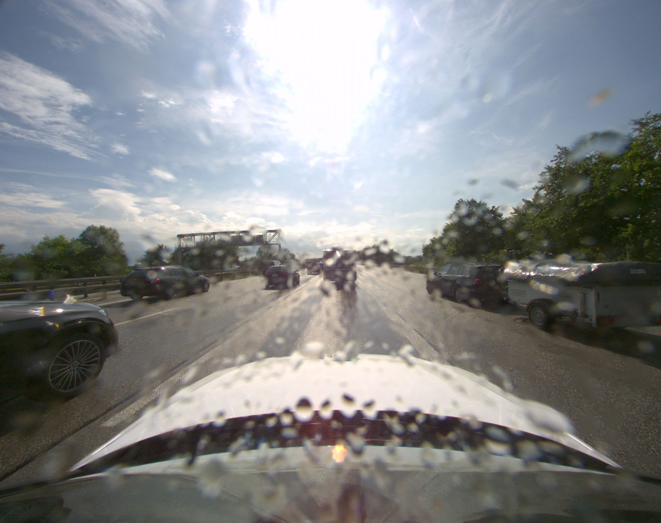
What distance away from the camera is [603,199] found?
14.1 m

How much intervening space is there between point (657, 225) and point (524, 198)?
1350 centimetres

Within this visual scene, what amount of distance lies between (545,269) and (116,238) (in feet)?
176

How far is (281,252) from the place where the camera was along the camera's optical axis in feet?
159

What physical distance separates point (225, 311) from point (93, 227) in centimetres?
4747

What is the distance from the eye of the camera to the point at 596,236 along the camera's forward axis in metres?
14.8

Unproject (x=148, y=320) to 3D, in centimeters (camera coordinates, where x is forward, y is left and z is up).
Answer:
(686, 517, -166)

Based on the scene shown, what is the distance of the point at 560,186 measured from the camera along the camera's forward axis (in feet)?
54.9

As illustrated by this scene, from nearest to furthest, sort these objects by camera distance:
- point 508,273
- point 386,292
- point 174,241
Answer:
point 508,273, point 386,292, point 174,241

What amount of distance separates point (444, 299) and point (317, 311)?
5214 mm

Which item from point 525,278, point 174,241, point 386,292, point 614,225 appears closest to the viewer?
point 525,278

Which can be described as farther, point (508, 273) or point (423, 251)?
point (423, 251)

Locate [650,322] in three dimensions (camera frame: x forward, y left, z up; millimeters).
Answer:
(4161, -5300, -1041)

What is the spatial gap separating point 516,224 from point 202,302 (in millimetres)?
26134

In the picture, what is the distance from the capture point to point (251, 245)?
48.6m

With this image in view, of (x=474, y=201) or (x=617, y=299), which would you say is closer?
(x=617, y=299)

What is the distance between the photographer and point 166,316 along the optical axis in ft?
24.5

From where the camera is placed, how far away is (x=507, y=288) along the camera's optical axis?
7.42 metres

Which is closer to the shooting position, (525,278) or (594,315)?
(594,315)

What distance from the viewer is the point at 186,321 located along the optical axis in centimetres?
661

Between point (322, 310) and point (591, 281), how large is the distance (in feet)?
19.9

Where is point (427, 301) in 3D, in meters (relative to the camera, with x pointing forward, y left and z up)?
(9.08, -3.38, -1.49)

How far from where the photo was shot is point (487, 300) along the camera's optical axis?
290 inches
